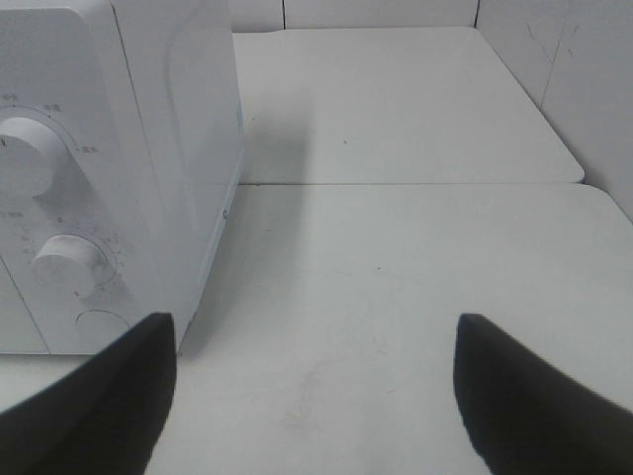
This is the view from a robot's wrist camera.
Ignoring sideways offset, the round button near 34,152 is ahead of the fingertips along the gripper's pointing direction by 136 millimetres.
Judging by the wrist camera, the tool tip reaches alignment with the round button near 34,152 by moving up.
